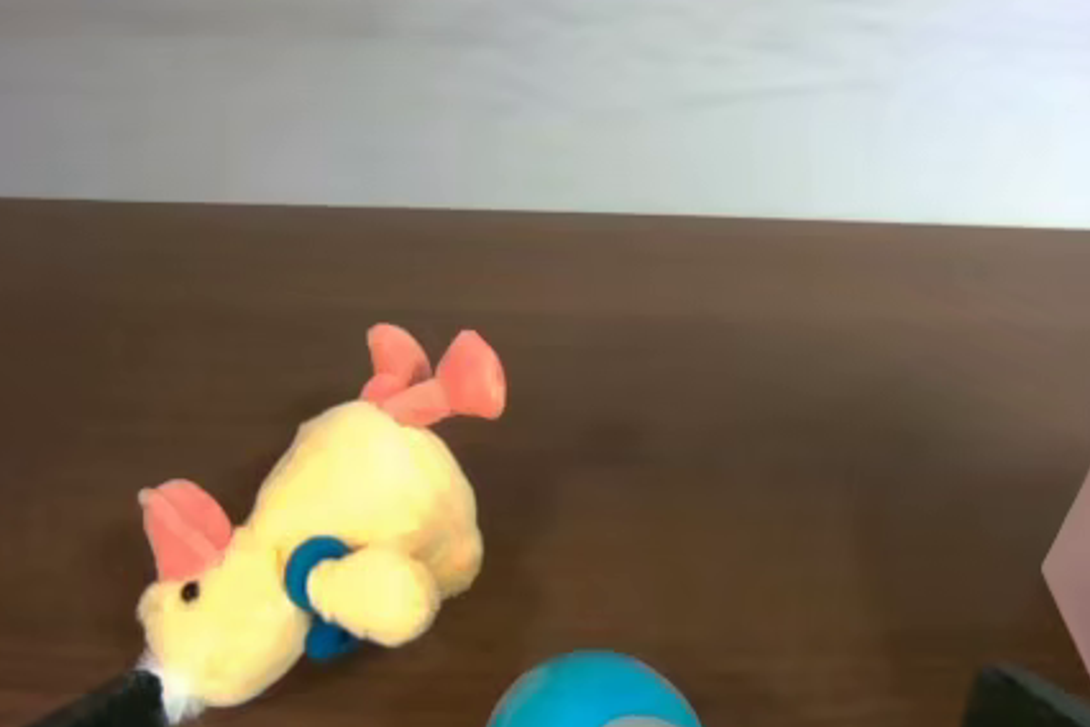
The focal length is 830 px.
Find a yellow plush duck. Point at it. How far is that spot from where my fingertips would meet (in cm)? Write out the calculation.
Where the fingertips would meet: pixel (567, 713), depth: about 9.5 cm
Yellow plush duck: pixel (354, 549), depth: about 25.9 cm
Forward = object depth - fingertip depth = 25.9 - 9.5 = 16.4 cm
Right of the fingertips: about -6.8 cm
Down from the fingertips: about 0.7 cm
Total distance = sqrt(forward^2 + right^2 + down^2) = sqrt(16.4^2 + (-6.8)^2 + 0.7^2) = 17.8 cm
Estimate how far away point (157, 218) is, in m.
0.578
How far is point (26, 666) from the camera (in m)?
0.271
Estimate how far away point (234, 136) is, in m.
0.583
